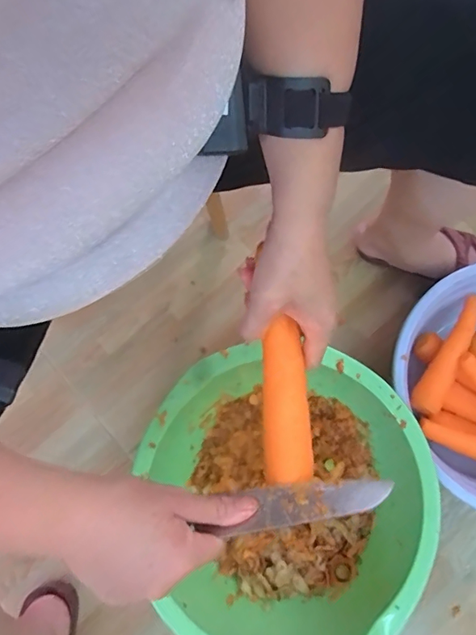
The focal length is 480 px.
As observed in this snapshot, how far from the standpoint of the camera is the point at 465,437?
1.959 feet

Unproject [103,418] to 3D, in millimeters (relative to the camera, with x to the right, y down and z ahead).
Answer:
(-182, 138, 704)

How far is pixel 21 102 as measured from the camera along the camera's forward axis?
0.168 m

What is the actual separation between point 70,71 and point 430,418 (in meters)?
0.568

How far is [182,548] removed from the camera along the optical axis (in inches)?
12.86

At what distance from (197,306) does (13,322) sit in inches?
15.06

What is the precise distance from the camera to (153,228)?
0.324 meters

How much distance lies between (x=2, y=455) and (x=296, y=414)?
19.5 cm

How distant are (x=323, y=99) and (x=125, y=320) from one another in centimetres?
50.0

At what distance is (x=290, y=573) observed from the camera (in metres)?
0.615

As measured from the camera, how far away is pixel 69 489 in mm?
312

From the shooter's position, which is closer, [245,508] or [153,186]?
[153,186]

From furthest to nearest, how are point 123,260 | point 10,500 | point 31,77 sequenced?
1. point 123,260
2. point 10,500
3. point 31,77

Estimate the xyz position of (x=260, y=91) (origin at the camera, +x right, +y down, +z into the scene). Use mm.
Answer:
(15, -143, 298)

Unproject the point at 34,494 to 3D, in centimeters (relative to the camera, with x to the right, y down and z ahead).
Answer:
(-11.6, 10.1, 30.1)

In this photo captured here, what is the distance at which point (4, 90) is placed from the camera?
0.162m

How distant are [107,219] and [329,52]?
0.164m

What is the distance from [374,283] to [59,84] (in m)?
0.577

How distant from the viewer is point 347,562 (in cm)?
61.6

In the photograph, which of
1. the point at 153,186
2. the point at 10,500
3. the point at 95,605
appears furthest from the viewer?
the point at 95,605

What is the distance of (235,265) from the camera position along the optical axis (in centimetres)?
72.4

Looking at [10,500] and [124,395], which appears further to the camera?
[124,395]

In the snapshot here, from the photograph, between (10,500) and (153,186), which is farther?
(10,500)
